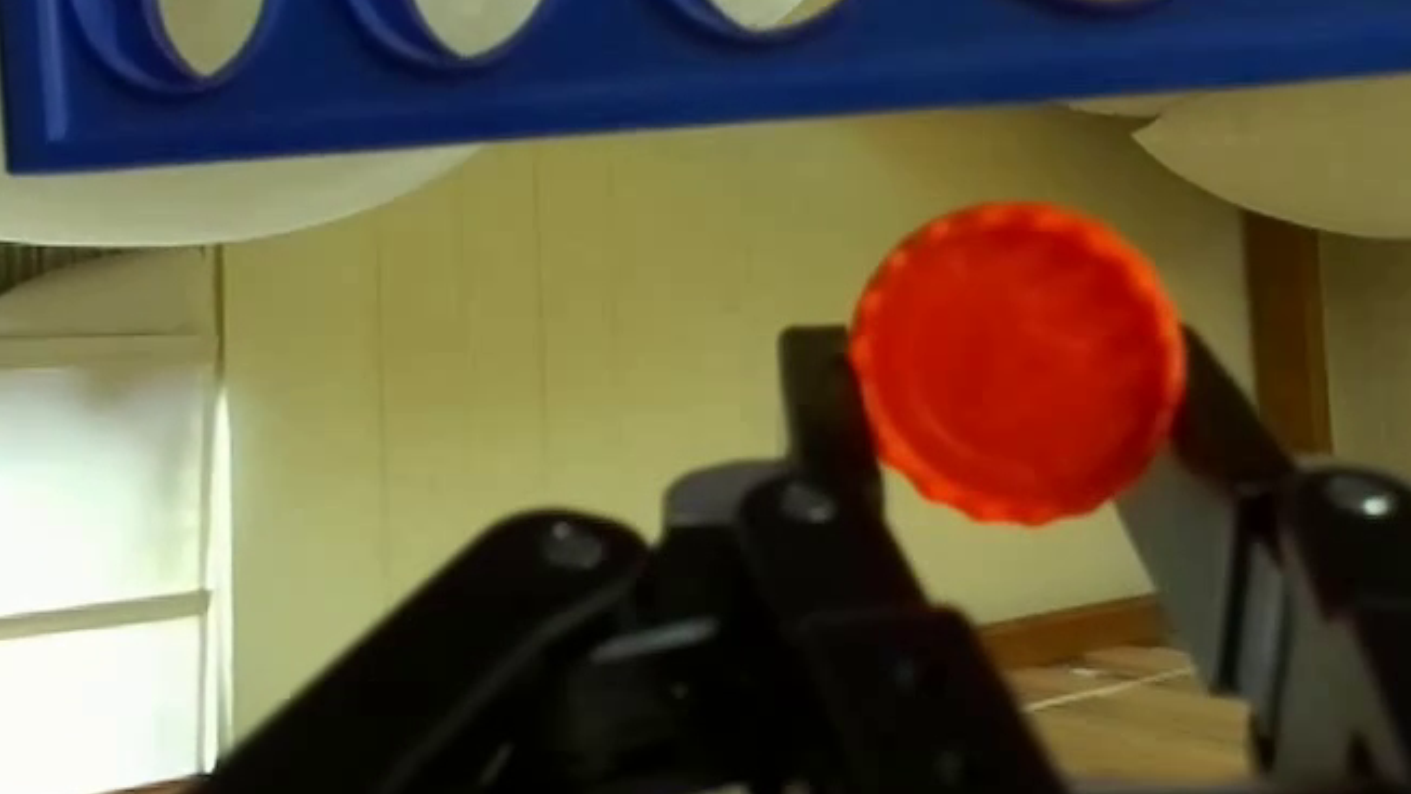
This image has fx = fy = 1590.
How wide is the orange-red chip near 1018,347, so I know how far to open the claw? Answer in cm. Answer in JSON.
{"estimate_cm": 3.1}

